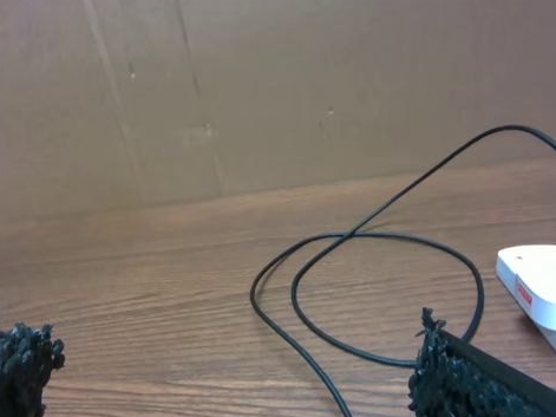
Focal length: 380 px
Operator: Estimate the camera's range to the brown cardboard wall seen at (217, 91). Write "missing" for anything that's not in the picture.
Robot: Approx. 0.582 m.
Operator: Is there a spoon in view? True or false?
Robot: False.
